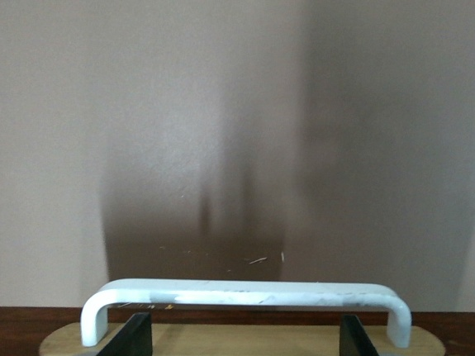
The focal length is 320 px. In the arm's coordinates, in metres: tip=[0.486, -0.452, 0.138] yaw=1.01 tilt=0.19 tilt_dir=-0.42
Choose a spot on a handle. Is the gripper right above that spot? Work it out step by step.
Handle: pixel (248, 293)
Where the gripper would land: (251, 224)
Error right in the image: about 0.002 m
Error up in the image: about 0.016 m (measured in the arm's xy plane; from this camera angle, the point appears below the landing spot)
Image right, in the arm's axes = (cos(yaw), sin(yaw)) = (cos(1.01), sin(1.01)) = (0.532, 0.847)
Image up, in the arm's axes = (-sin(yaw), cos(yaw)) = (-0.847, 0.532)
Move = error right * image right + error up * image up = 0.002 * (0.532, 0.847) + 0.016 * (-0.847, 0.532) = (-0.012, 0.010) m
Target = tip + move = (0.486, -0.452) + (-0.012, 0.010) = (0.474, -0.442) m
Length of the move = sqrt((-0.012)^2 + 0.010^2) = 0.016 m
Lined up (within 0.02 m)? 0.016 < 0.02, so yes
